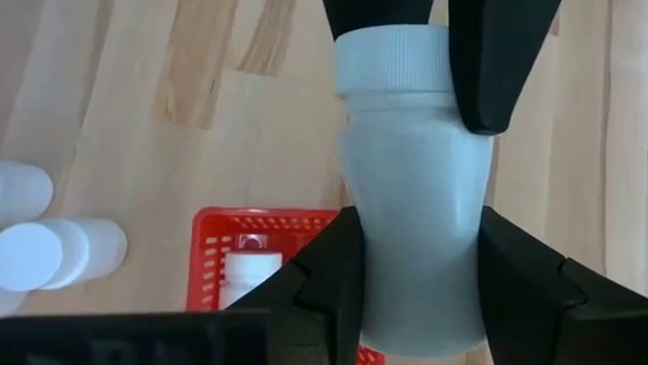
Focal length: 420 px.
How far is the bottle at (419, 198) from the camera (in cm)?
8.9
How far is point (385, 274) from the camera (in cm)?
9.1
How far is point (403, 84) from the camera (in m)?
0.09
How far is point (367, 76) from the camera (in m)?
0.09
